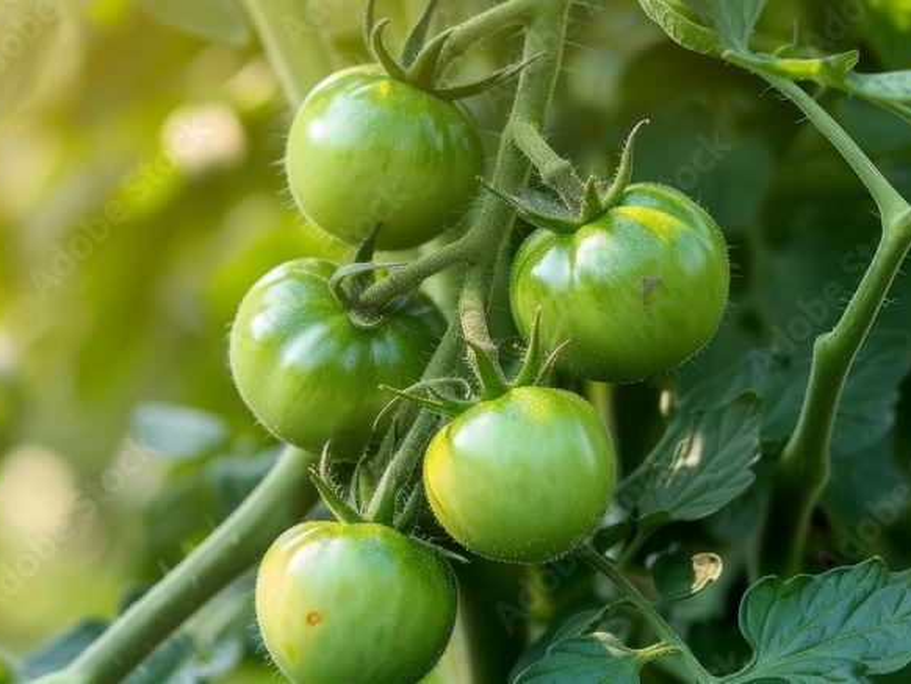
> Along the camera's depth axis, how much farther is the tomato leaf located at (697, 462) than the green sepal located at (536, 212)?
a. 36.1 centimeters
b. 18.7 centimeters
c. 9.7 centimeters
c. 9.7 centimeters
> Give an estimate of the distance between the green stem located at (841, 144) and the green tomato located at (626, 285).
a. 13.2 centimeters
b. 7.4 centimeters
b. 7.4 centimeters
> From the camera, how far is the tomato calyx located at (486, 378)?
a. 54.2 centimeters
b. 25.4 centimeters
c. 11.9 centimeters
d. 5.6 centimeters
a. 54.2 centimeters
